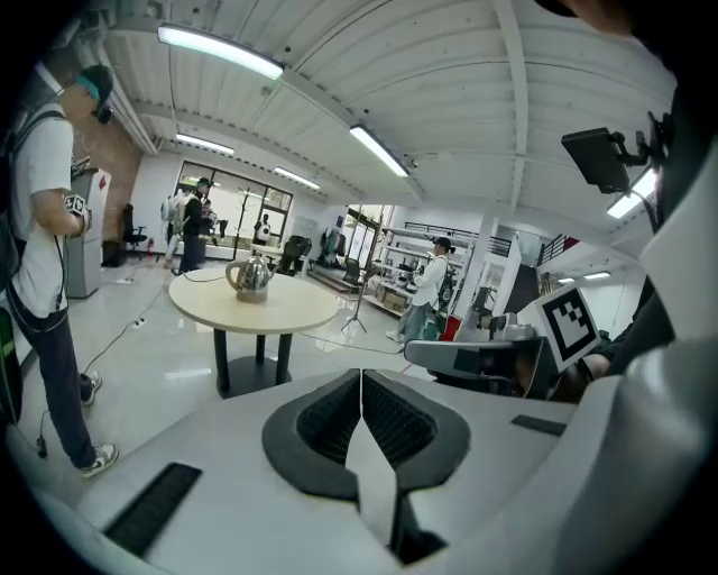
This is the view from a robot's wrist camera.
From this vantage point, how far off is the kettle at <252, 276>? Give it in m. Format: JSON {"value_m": 0.74}
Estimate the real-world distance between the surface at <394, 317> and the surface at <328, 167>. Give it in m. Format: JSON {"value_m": 3.94}
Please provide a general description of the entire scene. The photo shows a bright indoor workspace with a white ceiling, long light fixtures and a shiny pale floor. A metal kettle stands on a round table, and several people are standing around the room, with shelves and windows in the background. Dark gripper fingers and a black-and-white square marker are visible in the foreground.
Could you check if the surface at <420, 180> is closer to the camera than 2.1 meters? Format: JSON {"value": false}
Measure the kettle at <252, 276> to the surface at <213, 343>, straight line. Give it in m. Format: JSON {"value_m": 1.23}
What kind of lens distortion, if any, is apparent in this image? Strong wide-angle, fisheye-like distortion.
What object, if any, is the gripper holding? It does not appear to be holding anything.
